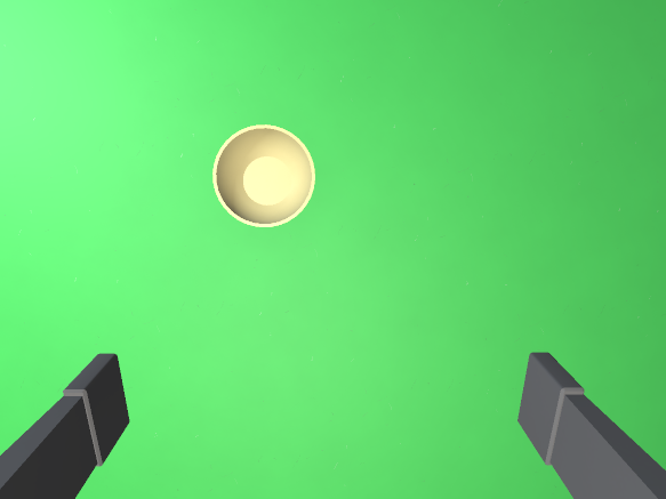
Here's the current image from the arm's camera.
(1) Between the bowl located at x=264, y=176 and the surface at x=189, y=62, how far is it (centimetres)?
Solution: 13.1
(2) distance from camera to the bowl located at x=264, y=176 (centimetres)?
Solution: 39.2
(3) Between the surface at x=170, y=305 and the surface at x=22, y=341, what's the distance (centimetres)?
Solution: 14.7
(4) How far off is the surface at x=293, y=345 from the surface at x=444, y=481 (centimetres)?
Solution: 21.0
